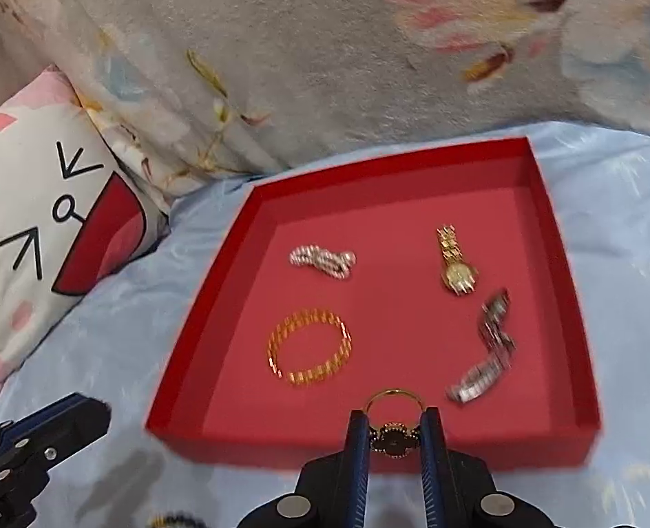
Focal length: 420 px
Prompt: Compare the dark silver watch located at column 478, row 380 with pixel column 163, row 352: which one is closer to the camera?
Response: The dark silver watch located at column 478, row 380, I think.

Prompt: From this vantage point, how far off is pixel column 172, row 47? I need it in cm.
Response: That's 41.8 centimetres.

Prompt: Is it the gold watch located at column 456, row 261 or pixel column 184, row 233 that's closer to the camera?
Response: The gold watch located at column 456, row 261 is closer.

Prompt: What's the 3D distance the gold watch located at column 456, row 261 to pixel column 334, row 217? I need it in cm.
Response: Looks like 13.8 centimetres.

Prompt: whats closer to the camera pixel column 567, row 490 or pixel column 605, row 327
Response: Pixel column 567, row 490, by the look of it.

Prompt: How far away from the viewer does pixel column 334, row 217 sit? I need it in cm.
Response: About 38.8 centimetres.

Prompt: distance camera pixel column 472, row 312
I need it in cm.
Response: 25.9 centimetres or so.

